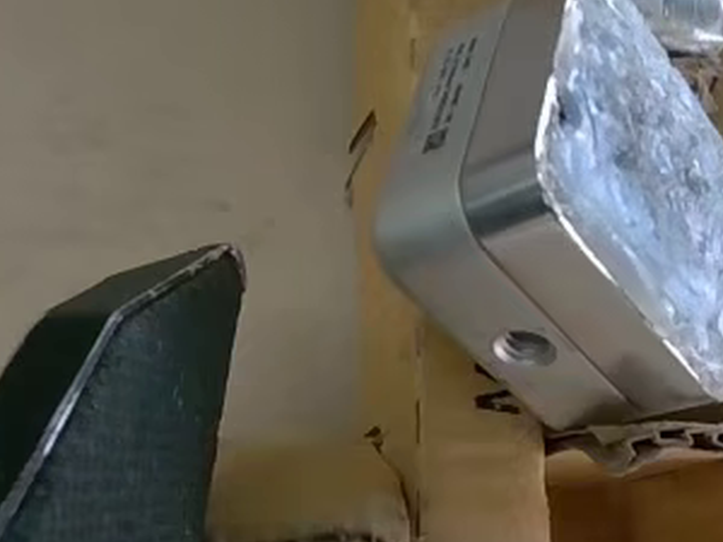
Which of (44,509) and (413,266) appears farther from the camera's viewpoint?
(413,266)

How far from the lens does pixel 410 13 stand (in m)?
0.137

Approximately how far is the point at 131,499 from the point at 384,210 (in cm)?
3.7

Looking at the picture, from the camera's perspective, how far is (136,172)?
0.496 feet

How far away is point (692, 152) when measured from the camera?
0.363 ft

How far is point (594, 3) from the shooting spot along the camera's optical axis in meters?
0.103

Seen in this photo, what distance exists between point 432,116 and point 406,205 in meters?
0.012

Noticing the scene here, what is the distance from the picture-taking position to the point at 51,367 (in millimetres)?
71

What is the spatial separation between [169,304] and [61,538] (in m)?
0.023

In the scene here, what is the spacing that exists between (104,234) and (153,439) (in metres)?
0.073

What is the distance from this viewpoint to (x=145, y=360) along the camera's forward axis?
0.256ft

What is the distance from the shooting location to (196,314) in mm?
90

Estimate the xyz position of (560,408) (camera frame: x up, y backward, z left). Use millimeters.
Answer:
(-16, -107, -23)

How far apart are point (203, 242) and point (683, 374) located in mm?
79

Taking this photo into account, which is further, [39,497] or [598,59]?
[598,59]

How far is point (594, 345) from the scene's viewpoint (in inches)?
3.85

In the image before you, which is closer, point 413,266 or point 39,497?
point 39,497

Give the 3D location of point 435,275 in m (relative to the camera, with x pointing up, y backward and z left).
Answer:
(0.000, -0.095, -0.008)

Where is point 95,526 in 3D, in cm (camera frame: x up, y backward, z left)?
(-1.8, -7.0, 1.8)

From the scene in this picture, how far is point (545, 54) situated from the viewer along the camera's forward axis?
0.094 m

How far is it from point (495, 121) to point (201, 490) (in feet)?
0.146
